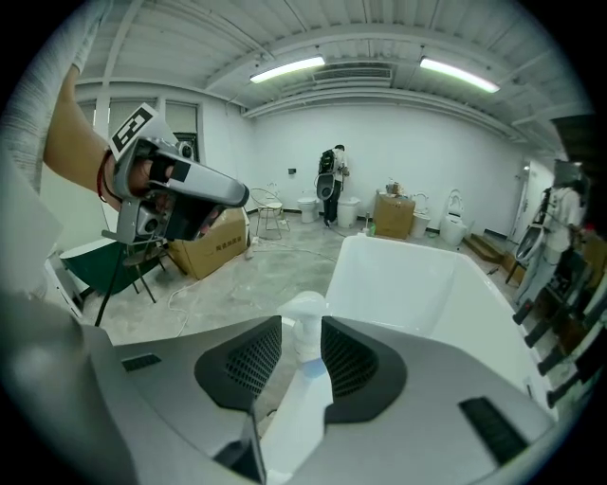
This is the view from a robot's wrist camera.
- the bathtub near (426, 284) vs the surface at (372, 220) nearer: the bathtub near (426, 284)
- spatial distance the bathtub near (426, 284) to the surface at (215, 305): 5.1 feet
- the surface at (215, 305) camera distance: 3.6 feet
